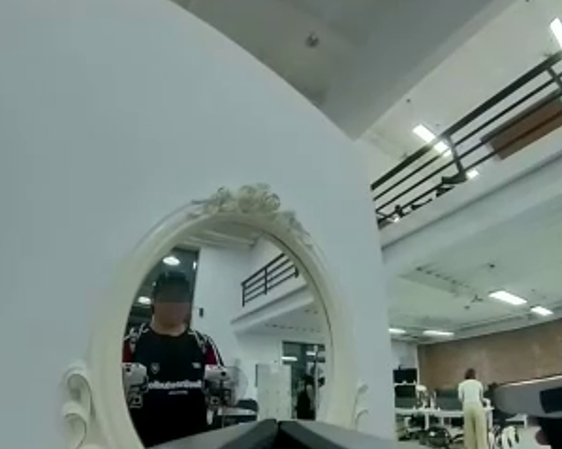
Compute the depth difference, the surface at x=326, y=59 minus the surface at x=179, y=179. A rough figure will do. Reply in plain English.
The depth offset of the surface at x=326, y=59 relative to the surface at x=179, y=179 is 380 cm.
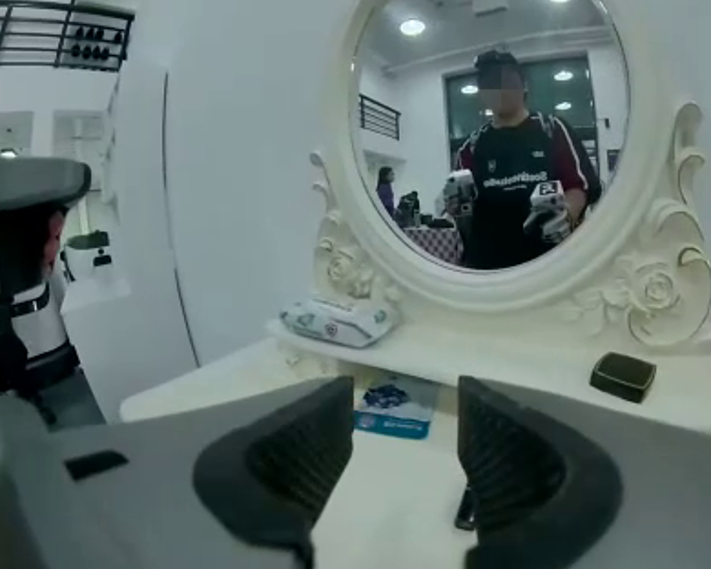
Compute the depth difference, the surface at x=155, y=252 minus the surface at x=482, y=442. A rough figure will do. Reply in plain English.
The depth offset of the surface at x=155, y=252 relative to the surface at x=482, y=442 is 123 cm.
